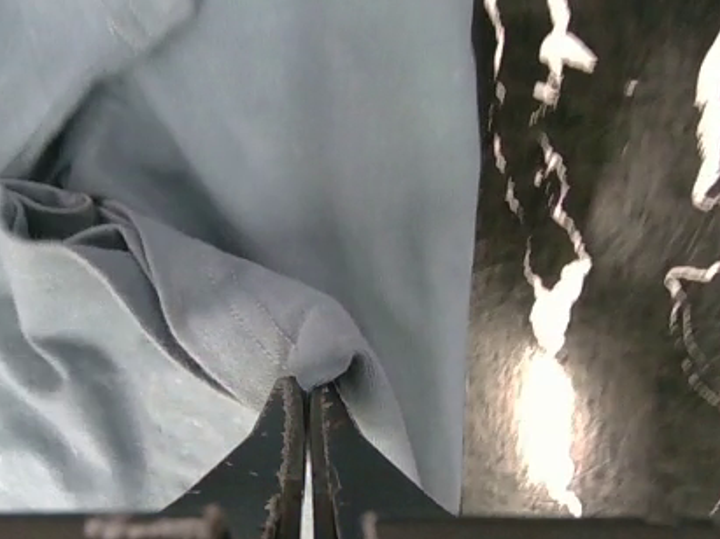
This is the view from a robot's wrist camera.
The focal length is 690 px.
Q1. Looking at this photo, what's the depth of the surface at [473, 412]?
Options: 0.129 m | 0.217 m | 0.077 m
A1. 0.217 m

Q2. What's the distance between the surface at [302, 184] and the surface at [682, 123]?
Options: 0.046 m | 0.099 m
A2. 0.099 m

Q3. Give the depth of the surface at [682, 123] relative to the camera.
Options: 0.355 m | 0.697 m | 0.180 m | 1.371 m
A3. 0.180 m

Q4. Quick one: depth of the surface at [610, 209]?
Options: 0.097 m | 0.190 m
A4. 0.190 m

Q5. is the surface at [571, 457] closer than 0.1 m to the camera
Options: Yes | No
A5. No

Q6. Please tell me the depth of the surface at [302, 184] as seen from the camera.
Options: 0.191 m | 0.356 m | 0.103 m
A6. 0.191 m

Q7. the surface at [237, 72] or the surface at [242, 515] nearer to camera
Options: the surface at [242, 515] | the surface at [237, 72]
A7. the surface at [242, 515]

